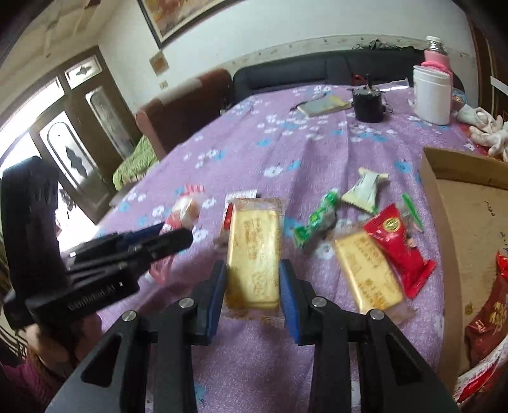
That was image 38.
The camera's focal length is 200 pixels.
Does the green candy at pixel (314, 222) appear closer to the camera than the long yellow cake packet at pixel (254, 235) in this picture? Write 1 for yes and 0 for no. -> 0
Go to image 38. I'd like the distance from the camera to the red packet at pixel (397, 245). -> 110 mm
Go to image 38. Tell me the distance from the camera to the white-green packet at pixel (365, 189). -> 164 mm
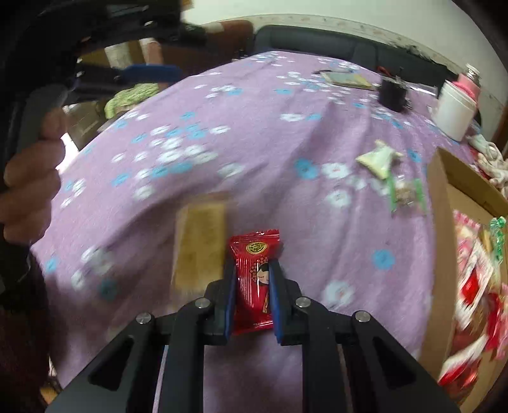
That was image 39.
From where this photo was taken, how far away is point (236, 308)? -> 100 mm
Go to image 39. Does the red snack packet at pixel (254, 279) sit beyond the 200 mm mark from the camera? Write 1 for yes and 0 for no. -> 0
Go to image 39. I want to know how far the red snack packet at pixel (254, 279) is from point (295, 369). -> 65 mm
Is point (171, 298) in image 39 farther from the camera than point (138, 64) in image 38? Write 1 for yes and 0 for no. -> 0
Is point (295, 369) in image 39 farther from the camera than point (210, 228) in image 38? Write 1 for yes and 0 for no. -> 0
